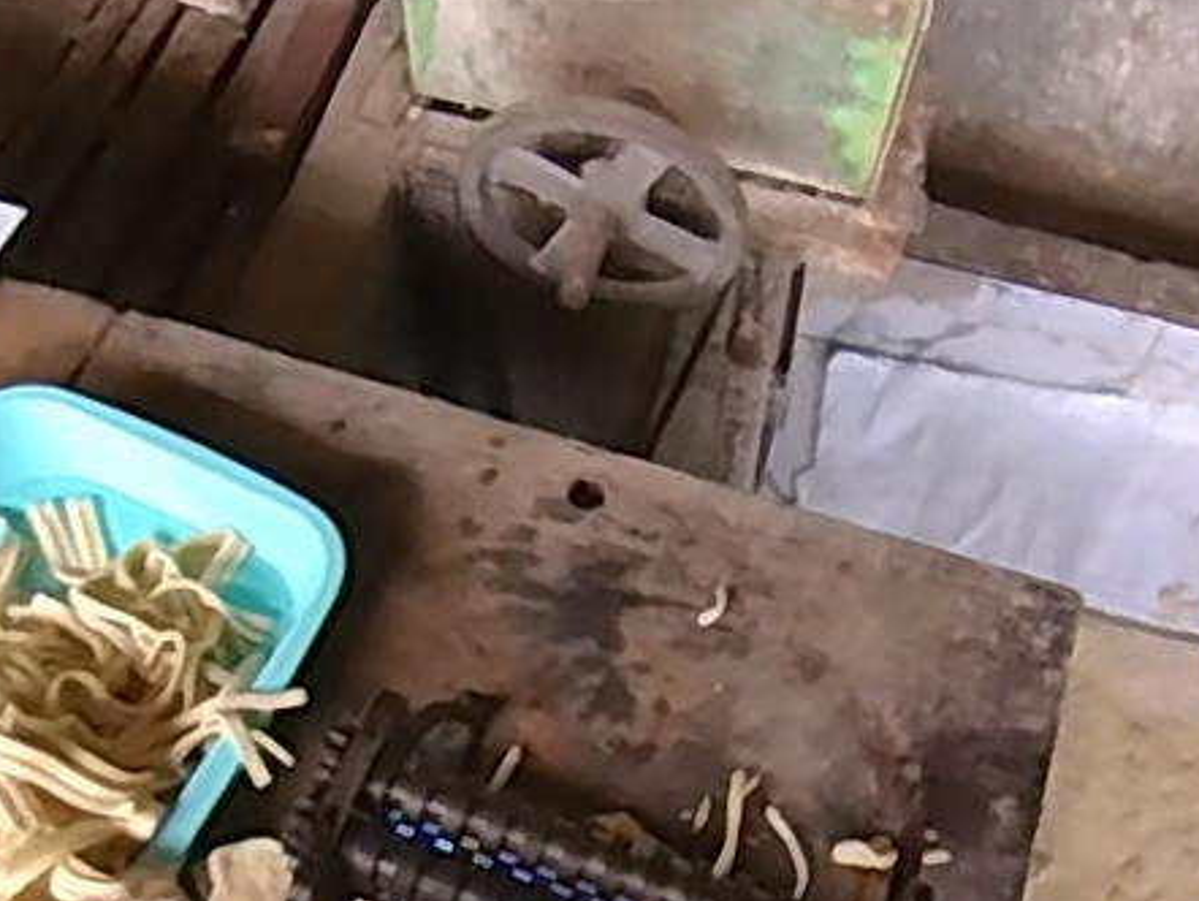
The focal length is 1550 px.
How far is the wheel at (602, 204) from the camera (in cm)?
102.7
